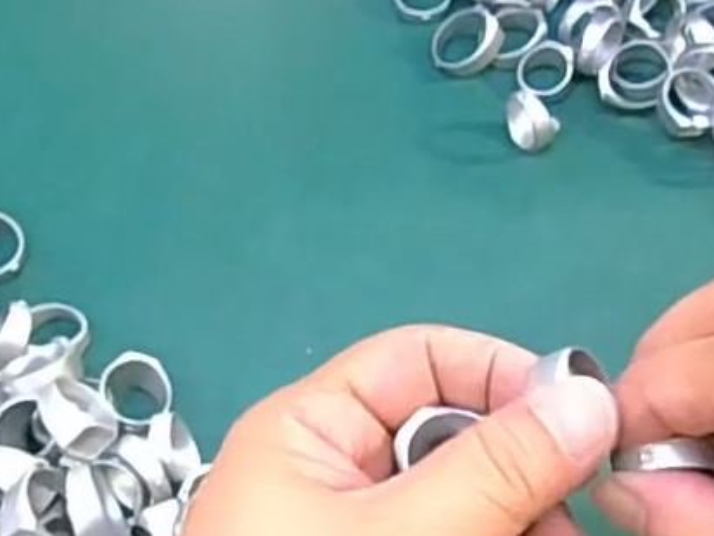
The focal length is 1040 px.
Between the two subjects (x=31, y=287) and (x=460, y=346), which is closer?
(x=460, y=346)

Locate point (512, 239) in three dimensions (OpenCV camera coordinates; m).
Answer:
(0.053, -0.010, 0.356)

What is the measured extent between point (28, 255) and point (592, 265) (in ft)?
0.63

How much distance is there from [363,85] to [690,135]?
0.404ft

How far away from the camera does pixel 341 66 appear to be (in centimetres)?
40.7

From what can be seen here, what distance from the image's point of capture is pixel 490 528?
19.1 cm

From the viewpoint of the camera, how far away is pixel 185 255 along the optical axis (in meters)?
0.36

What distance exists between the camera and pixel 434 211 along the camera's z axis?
36.4 cm

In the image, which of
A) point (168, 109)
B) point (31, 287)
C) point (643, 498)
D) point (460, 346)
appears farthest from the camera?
point (168, 109)

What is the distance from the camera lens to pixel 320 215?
367 millimetres

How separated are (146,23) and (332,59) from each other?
0.08 meters

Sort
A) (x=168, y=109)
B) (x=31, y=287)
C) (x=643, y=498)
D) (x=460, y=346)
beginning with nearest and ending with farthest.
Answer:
1. (x=643, y=498)
2. (x=460, y=346)
3. (x=31, y=287)
4. (x=168, y=109)

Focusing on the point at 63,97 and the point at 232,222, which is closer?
the point at 232,222

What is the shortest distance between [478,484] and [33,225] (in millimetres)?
234

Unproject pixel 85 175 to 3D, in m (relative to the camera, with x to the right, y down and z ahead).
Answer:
(-0.099, -0.034, 0.387)

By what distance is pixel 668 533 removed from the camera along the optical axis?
20.2cm

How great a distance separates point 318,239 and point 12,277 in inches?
4.07

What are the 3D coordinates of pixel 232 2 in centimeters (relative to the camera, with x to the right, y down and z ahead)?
(-5.2, -11.0, 43.6)

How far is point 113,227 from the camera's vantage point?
37.2 centimetres

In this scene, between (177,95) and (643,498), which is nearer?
(643,498)

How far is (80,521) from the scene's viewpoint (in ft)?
0.90

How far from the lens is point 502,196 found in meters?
0.37

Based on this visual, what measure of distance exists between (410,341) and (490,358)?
0.69 inches
